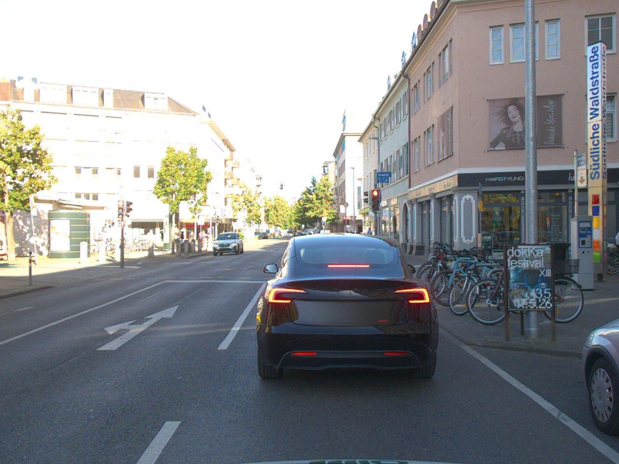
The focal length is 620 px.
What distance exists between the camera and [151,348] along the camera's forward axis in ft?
26.6

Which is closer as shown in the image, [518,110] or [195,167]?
[518,110]

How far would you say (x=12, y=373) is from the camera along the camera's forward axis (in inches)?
273

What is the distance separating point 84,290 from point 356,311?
13.6 metres

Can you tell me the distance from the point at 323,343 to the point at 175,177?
1593 inches

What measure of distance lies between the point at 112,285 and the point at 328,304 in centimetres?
1446

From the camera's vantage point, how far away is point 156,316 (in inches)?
449

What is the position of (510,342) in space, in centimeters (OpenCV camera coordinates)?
(269, 141, 831)

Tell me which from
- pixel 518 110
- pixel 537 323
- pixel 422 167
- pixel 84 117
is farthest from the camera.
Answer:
pixel 84 117

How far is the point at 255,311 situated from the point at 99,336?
331 cm

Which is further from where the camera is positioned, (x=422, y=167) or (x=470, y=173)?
(x=422, y=167)

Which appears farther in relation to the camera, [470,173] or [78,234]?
[78,234]

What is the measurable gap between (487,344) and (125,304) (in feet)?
27.1

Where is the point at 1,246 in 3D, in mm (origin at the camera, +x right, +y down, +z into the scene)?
(-16882, 765, 34706)

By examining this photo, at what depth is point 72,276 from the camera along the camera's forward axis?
78.0 feet

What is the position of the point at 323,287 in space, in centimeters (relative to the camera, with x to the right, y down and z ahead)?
(13, 48, 573)

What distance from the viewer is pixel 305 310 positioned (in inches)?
226

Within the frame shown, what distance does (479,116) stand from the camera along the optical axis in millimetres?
26962

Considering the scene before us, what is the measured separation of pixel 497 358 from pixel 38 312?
936 centimetres

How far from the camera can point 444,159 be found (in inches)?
1185

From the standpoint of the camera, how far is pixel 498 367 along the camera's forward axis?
6.92 meters

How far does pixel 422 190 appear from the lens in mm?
35038

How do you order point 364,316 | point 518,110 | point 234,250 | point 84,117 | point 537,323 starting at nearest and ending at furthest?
point 364,316 → point 537,323 → point 518,110 → point 234,250 → point 84,117
